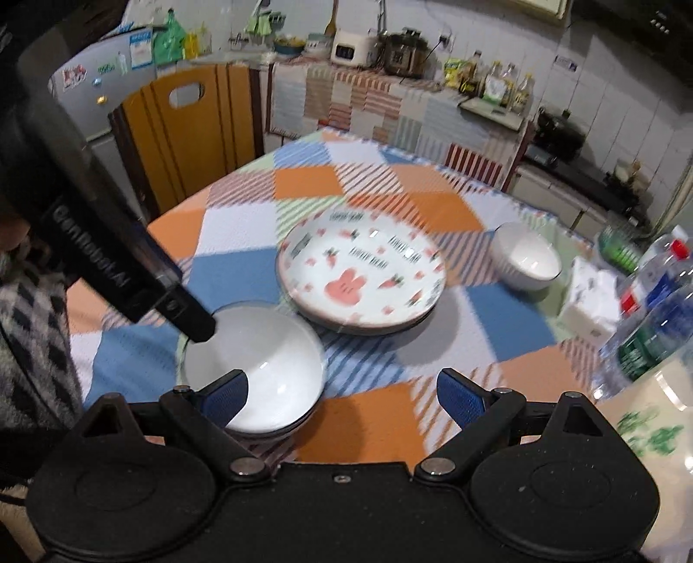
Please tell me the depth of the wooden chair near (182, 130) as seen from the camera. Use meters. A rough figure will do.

It's roughly 0.62 m from the lens.

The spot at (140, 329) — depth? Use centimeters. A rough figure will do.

34 cm.

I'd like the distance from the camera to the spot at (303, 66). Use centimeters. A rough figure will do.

About 135 cm.

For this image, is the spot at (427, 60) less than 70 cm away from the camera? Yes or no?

no

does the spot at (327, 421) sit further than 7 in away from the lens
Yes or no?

yes

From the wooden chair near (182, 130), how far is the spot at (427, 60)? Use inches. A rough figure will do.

Best guess: 56 in.

